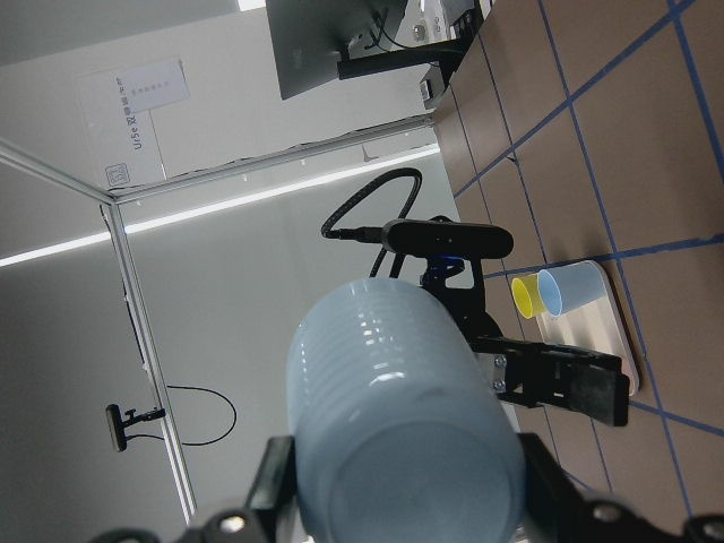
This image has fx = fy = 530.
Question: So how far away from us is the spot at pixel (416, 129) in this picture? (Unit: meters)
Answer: 1.511

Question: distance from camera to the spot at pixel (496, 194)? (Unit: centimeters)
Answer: 116.1

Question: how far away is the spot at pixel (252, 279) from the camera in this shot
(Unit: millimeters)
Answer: 2536

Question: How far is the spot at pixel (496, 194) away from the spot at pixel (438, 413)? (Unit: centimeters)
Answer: 108.9

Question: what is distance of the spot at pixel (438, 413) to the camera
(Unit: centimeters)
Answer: 12.8

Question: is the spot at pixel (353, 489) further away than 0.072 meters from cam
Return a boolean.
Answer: True

